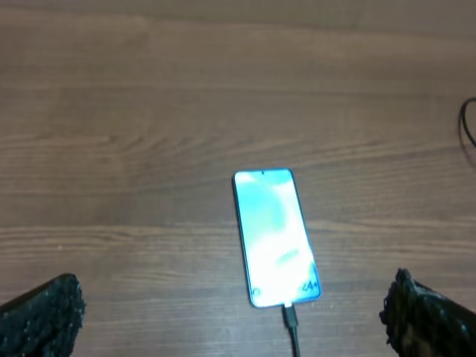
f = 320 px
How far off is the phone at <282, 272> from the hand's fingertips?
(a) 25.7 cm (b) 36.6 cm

a

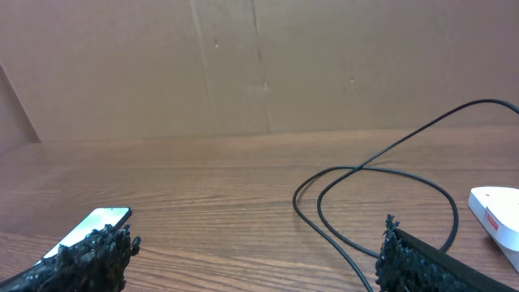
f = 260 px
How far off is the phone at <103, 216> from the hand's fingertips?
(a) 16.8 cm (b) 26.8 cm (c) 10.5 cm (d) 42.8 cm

d

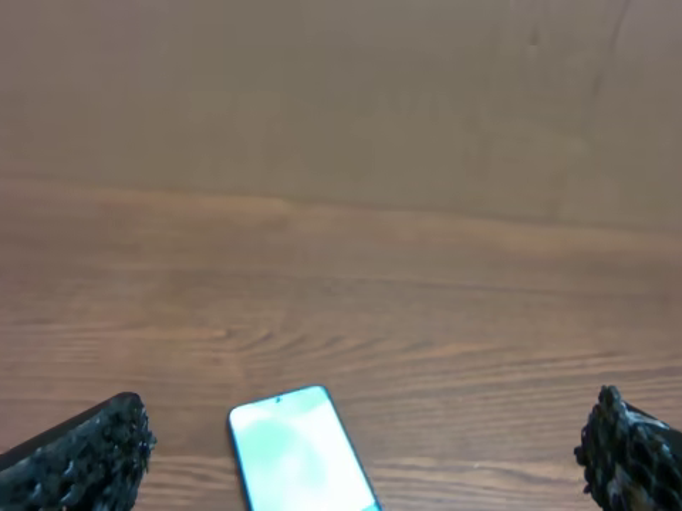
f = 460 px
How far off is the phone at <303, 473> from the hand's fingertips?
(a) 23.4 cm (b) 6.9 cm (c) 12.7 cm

a

